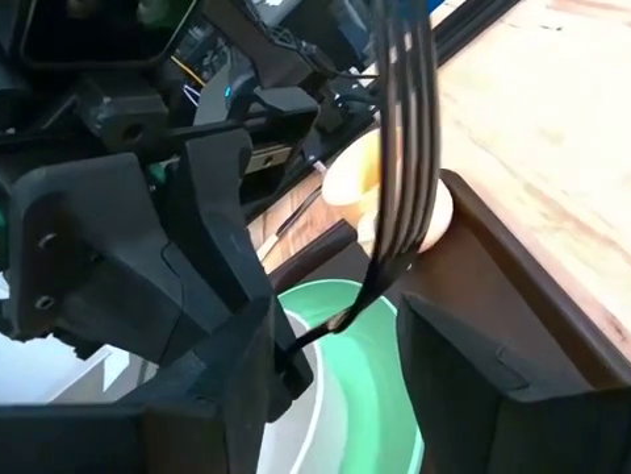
Estimate how far from the lens the spot at pixel 239,120 is. (Unit: meters) No need to be exact. Just the number.

0.16

Estimate how far from the lens the spot at pixel 480,159 is. (Unit: meters) No need to be exact. Just the number.

0.41

Estimate how far from the lens the spot at pixel 235,435 is. (Unit: meters) No need to be exact. Just the number.

0.07

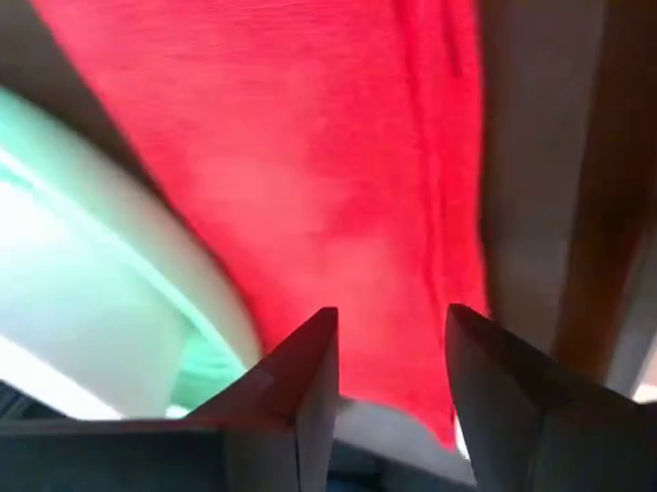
Estimate how far from the lens the spot at pixel 74,94 is. (Unit: meters) No need to be exact. Just the number.

0.15

Estimate how far from the lens the spot at pixel 240,82 is. (Unit: meters) No need to be exact. Just the number.

0.12

Estimate how far from the lens the spot at pixel 111,372 is. (Unit: meters) No need to be exact. Just the number.

0.17

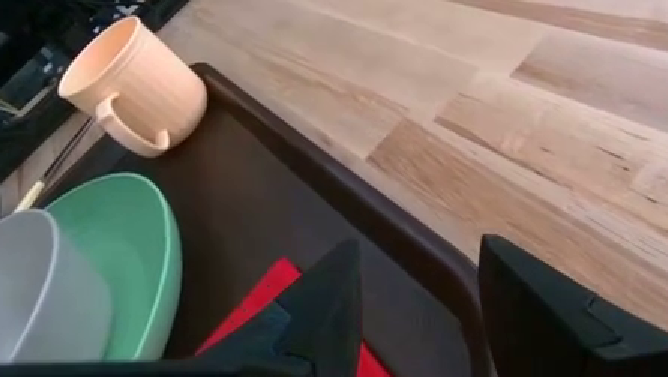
Estimate how far from the lens the spot at pixel 327,223 is. (Unit: meters) No need to be exact. Just the number.

0.29

Estimate how far from the lens the spot at pixel 625,241 is. (Unit: meters) No need to be exact. Just the number.

0.19

Estimate how far from the lens the spot at pixel 608,95 is. (Unit: meters) No need to be exact. Just the number.

0.23

